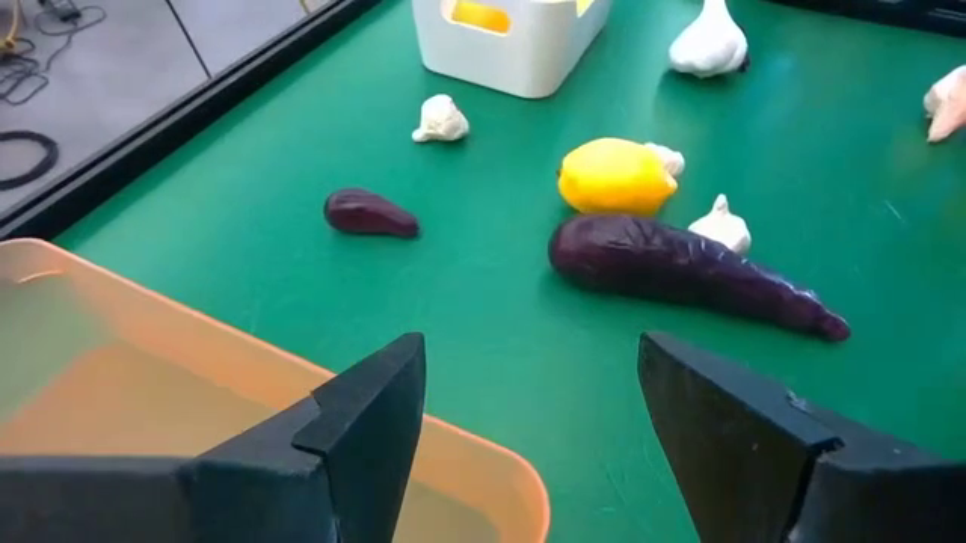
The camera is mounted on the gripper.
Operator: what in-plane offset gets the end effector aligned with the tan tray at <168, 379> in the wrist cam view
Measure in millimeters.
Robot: Needs 172 mm left and 77 mm down to point at the tan tray at <168, 379>.
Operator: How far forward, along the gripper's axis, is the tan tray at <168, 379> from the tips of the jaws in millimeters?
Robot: Estimated 117 mm.
